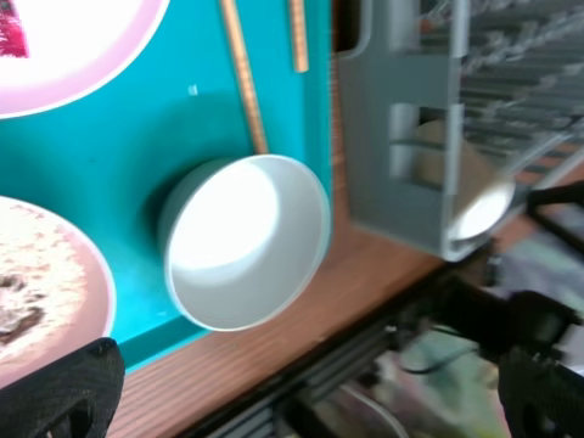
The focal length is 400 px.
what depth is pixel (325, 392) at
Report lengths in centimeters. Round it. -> 42 cm.
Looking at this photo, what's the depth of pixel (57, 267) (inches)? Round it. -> 8 in.
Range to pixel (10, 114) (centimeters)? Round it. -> 18 cm.
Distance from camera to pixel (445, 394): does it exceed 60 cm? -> Yes.
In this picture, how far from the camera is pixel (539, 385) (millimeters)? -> 77 mm.
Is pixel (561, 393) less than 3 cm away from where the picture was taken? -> No.
